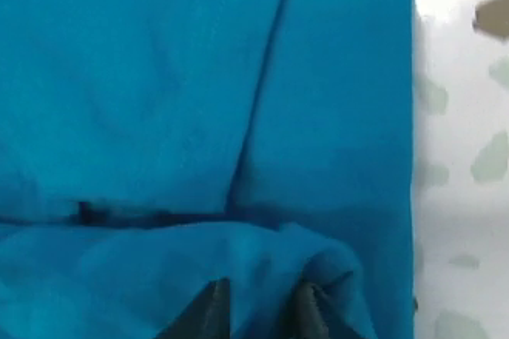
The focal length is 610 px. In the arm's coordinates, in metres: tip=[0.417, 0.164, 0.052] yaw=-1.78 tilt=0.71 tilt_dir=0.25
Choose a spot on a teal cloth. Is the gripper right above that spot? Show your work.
Teal cloth: at (153, 37)
Going straight down, the gripper lands at: (263, 294)
Offset right in the image ≈ -0.044 m
Offset up in the image ≈ 0.063 m
Image right, in the arm's axes = (cos(yaw), sin(yaw)) = (cos(-1.78), sin(-1.78)) = (-0.208, -0.978)
Image up, in the arm's axes = (-sin(yaw), cos(yaw)) = (0.978, -0.208)
Move = offset right × image right + offset up × image up = -0.044 × (-0.208, -0.978) + 0.063 × (0.978, -0.208) = (0.071, 0.030) m
New position = tip + move = (0.417, 0.164) + (0.071, 0.030) = (0.488, 0.194) m
Distance to move = √(0.071² + 0.030²) = 0.077 m
Lined up (within 0.02 m)? 0.077 ≥ 0.02, so no
